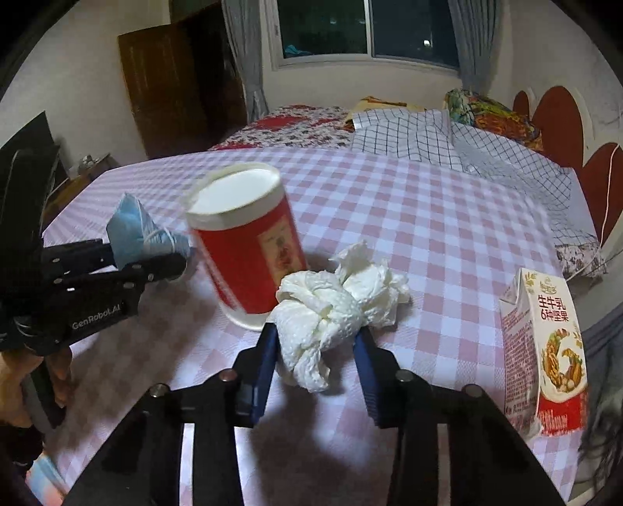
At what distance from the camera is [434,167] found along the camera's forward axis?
0.271 m

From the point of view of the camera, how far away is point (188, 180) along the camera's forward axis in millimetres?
303

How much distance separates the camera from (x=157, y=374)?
121 millimetres

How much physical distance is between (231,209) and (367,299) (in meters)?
0.076

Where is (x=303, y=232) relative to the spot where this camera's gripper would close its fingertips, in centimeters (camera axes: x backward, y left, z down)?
(-6.9, 0.9, -6.6)

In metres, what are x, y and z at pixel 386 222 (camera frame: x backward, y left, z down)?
(-0.200, -0.063, -0.040)

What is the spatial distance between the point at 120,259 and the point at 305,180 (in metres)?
0.207

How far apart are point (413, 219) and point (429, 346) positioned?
12.1cm

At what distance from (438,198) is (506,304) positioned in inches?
5.51

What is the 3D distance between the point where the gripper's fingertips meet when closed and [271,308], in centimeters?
2.8

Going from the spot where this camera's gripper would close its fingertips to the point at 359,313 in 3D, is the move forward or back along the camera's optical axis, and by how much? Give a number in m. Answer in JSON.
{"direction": "back", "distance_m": 0.022}

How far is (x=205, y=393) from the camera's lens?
6.2 cm

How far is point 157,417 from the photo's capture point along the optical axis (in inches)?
1.86

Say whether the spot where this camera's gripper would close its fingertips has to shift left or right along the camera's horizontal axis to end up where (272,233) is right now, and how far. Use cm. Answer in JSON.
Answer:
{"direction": "left", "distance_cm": 2.0}

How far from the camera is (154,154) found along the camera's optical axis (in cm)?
186.1

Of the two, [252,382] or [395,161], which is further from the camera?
[395,161]

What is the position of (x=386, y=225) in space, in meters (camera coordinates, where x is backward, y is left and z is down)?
(-0.197, -0.063, -0.037)

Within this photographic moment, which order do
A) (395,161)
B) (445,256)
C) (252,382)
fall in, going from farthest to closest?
(395,161) > (445,256) > (252,382)

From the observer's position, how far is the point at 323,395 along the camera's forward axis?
112 mm

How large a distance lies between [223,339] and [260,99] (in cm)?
235.8

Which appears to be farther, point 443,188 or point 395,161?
point 395,161

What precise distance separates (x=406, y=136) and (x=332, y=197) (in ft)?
2.826

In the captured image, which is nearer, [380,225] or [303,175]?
[380,225]

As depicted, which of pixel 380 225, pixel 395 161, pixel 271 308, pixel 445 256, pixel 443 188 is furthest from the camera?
pixel 395 161

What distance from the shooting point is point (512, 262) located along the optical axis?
156 millimetres

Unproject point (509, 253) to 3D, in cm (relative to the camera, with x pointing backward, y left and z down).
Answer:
(-16.4, -18.0, -1.4)

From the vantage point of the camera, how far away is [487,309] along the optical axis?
13.3 centimetres
